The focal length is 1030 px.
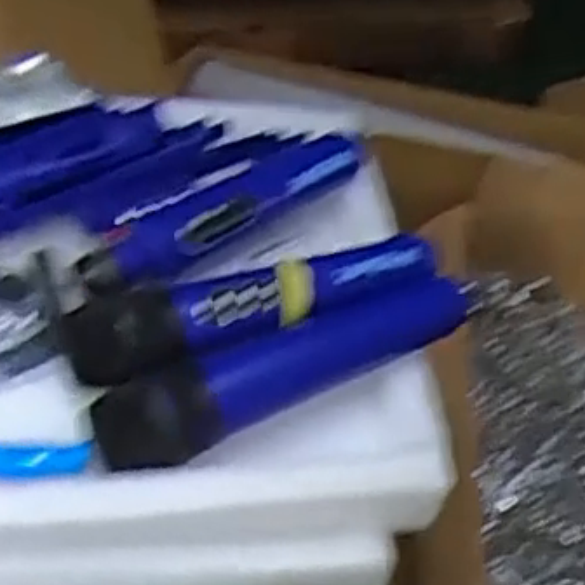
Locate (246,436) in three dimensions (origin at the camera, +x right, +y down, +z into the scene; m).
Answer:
(-0.022, 0.069, 0.498)

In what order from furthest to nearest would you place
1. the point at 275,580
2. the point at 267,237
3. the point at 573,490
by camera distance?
the point at 573,490 > the point at 267,237 > the point at 275,580

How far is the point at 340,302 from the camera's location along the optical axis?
1.757 feet

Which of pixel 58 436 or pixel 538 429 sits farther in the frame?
pixel 538 429

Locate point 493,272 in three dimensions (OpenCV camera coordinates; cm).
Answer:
(21.2, -2.1, 110.9)

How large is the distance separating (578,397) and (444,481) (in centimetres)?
61.4

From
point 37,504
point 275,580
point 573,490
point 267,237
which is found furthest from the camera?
point 573,490

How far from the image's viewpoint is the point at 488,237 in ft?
3.530

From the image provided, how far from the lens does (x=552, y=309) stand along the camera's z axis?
42.99 inches

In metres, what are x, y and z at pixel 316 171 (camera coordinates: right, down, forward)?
(0.014, -0.071, 0.610)

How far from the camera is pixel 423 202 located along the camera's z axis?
104.0cm

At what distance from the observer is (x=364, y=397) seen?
51.6 cm

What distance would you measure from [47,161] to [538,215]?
1.957 feet

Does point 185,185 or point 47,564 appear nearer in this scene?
point 47,564

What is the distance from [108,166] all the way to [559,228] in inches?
23.25

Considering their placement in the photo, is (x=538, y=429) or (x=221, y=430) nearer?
(x=221, y=430)

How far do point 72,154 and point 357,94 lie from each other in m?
0.859

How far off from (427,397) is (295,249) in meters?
0.140

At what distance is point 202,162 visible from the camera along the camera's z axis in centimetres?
63.7

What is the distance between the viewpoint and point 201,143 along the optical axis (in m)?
0.637

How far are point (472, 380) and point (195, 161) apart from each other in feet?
1.673

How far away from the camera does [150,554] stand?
499 mm

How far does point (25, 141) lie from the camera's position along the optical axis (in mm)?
595
